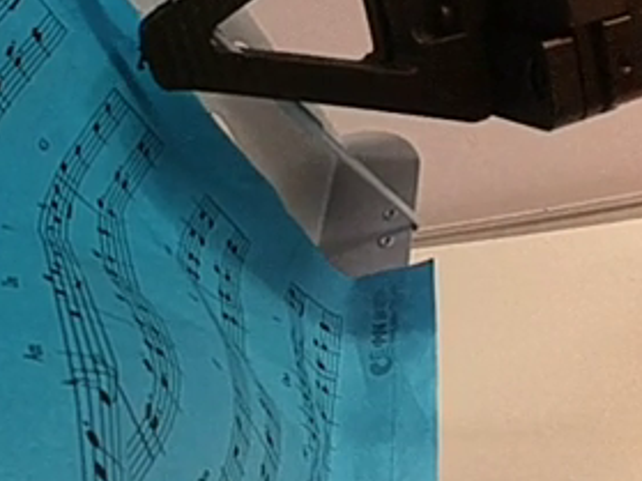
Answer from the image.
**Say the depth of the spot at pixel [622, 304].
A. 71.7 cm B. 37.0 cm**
A

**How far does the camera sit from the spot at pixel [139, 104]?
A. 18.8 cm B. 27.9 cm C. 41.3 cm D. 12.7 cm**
A

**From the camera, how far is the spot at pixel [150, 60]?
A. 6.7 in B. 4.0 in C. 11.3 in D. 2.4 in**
A

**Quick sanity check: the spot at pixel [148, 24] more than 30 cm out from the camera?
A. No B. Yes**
A

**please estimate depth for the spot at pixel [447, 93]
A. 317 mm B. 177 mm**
B

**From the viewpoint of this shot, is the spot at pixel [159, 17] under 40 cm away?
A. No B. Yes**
B

